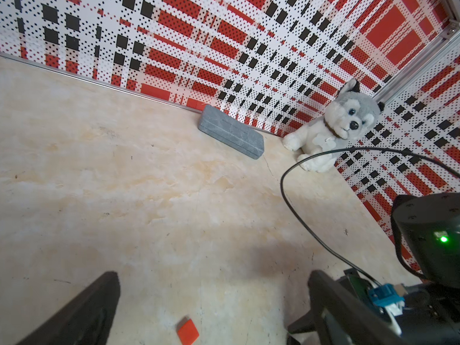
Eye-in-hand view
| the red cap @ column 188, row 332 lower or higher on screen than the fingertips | lower |
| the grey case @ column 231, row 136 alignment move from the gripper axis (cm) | 4.2 to the right; 5.1 down |
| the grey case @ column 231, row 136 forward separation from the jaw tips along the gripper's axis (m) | 0.361 |
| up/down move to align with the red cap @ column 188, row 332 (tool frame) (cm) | 14.3 down |
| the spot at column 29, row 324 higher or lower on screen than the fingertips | lower |
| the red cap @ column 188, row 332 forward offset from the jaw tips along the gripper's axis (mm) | 48 |
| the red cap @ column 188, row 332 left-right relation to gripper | left |
